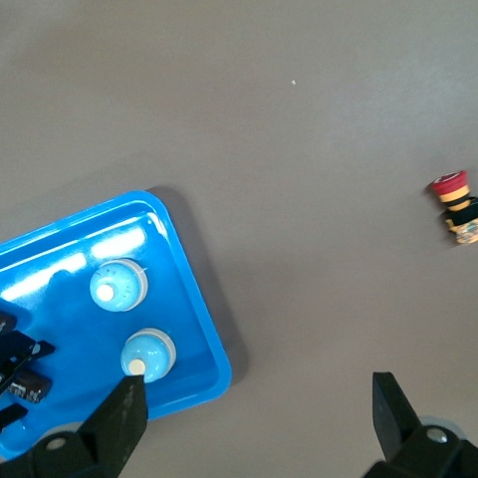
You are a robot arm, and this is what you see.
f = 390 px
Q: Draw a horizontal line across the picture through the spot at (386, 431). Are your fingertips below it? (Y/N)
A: N
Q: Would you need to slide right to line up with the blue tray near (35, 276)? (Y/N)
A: N
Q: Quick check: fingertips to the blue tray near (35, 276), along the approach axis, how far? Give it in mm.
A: roughly 321mm
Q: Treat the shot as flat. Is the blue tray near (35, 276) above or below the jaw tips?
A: above
